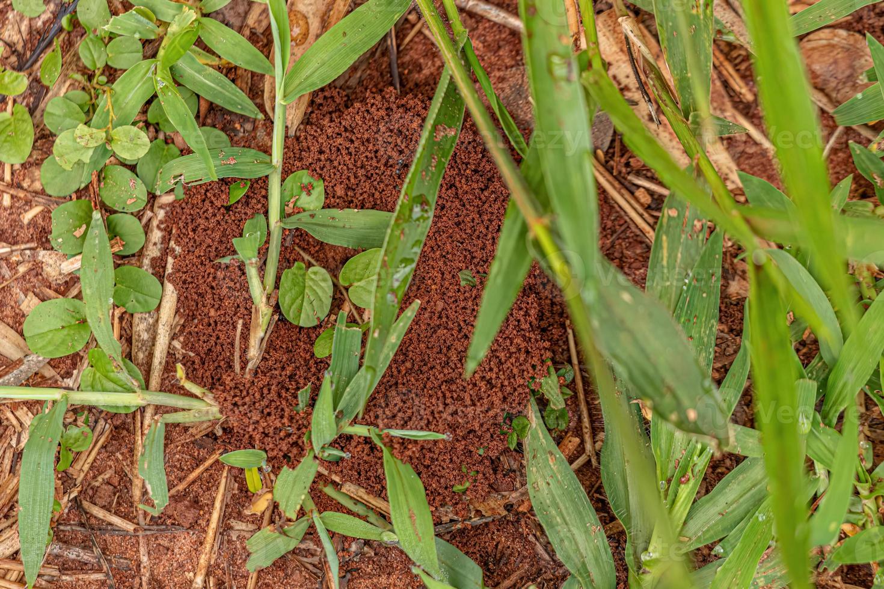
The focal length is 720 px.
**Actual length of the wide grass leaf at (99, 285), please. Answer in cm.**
4cm

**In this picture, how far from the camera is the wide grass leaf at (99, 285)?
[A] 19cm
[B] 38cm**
A

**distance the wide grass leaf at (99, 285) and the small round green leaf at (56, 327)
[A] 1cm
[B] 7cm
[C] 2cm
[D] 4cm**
C

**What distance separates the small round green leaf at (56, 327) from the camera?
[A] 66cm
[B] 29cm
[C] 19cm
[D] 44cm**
C

